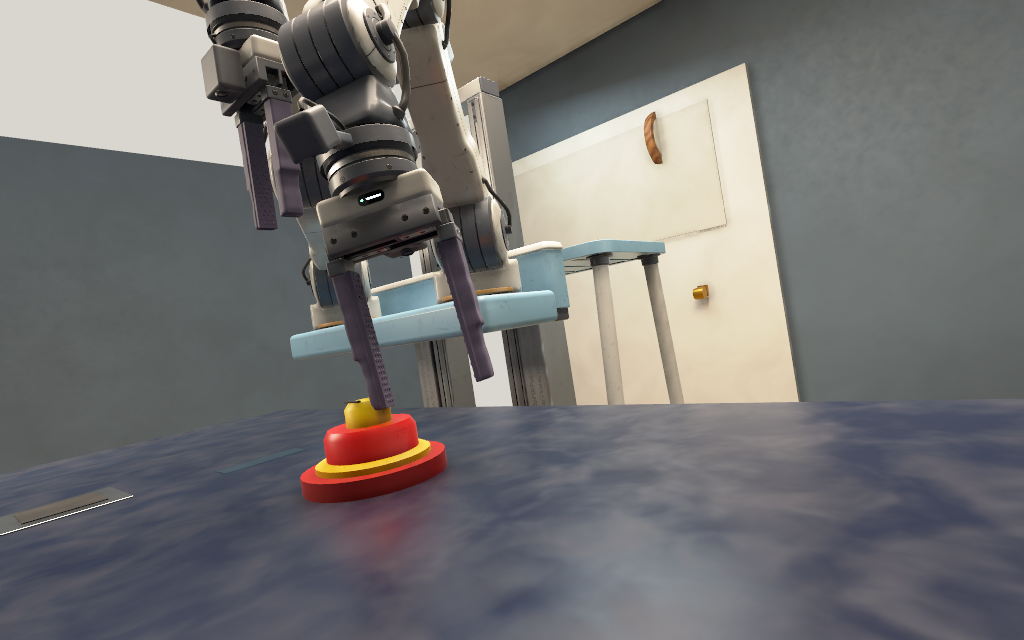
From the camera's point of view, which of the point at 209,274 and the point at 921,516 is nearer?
the point at 921,516

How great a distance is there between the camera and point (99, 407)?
332.3 centimetres

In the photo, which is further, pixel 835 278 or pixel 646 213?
pixel 646 213

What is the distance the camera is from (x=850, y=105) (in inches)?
89.99

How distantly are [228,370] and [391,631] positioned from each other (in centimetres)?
433.3

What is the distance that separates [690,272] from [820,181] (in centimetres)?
72.3

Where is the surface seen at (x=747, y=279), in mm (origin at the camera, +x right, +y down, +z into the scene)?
(1191, -205, 2596)

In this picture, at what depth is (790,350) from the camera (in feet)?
8.200

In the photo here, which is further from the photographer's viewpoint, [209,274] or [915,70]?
[209,274]

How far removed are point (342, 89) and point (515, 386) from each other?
2.220ft

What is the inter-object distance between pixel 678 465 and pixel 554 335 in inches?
25.55

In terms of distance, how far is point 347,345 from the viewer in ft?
2.891

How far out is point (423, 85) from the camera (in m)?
0.631

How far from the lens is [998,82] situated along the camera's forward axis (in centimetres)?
197.8

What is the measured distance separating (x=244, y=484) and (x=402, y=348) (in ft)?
15.914

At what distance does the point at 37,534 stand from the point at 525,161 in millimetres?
3330

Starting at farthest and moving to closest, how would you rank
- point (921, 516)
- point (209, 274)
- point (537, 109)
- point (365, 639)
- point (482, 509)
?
1. point (209, 274)
2. point (537, 109)
3. point (482, 509)
4. point (921, 516)
5. point (365, 639)

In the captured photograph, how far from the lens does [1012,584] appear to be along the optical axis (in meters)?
0.143

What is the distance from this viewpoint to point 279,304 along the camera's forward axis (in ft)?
14.064

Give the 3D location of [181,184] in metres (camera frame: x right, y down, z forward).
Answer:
(-2.473, -1.014, 3.841)

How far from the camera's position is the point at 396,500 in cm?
30.4

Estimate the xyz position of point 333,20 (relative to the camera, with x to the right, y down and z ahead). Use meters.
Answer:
(-0.117, -0.197, 0.338)

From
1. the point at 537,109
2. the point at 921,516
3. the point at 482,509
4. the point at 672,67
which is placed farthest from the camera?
the point at 537,109
